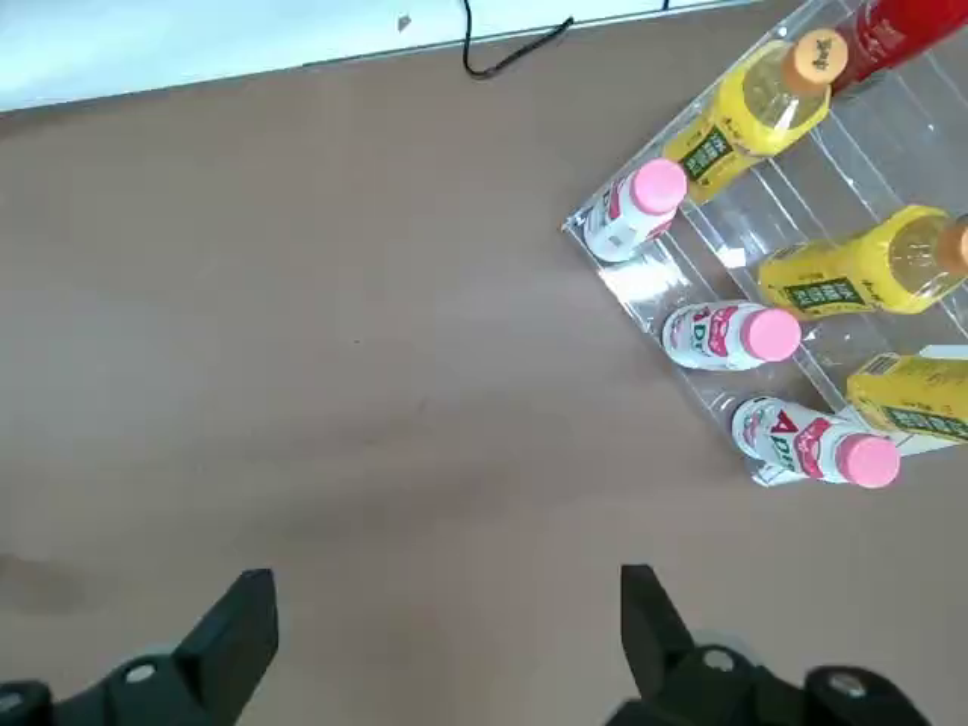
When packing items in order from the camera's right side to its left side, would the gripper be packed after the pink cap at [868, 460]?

Yes

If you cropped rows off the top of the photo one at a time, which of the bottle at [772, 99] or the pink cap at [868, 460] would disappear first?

The bottle

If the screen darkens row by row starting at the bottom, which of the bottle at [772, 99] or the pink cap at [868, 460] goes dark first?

The pink cap

